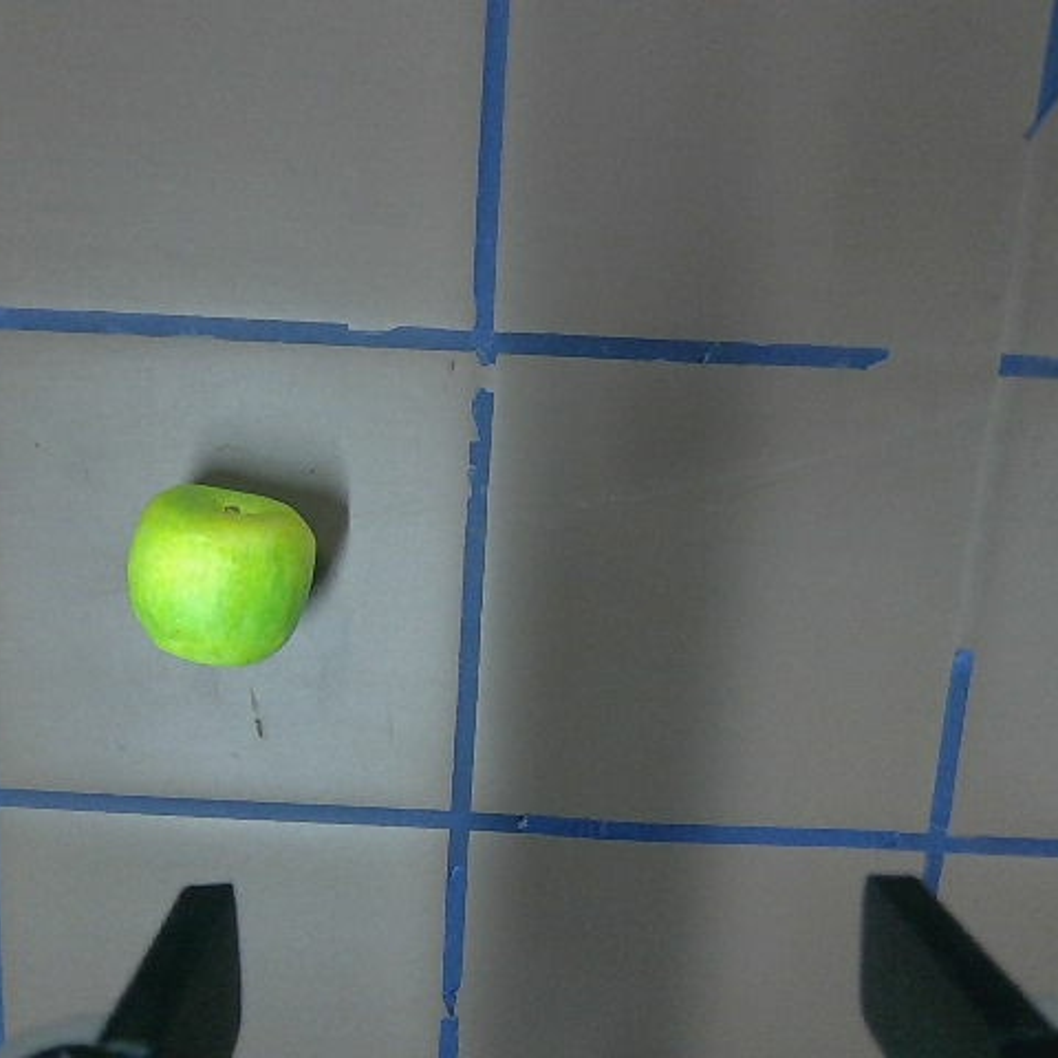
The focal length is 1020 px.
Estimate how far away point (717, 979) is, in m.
0.53
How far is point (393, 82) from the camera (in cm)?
44.7
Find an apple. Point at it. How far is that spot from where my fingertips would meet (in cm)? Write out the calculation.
Where the fingertips would meet: pixel (543, 899), depth ≈ 16.0 cm
Apple: pixel (221, 567), depth ≈ 41.6 cm
Ahead = object depth − fingertip depth = 41.6 − 16.0 = 25.6 cm
Right of the fingertips ≈ -11.1 cm
Down from the fingertips ≈ -4.3 cm
Total distance = √(ahead² + right² + down²) = √(25.6² + (-11.1)² + (-4.3)²) = 28.2 cm
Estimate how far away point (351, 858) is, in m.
0.52
